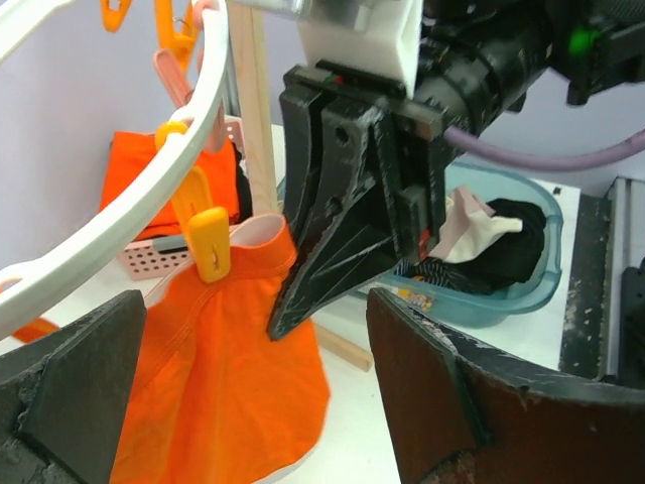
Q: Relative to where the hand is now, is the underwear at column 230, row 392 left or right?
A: left
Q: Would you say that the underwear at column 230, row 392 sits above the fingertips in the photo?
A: no
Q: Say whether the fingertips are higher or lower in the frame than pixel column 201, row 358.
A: higher
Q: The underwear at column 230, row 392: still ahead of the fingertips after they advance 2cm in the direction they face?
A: no
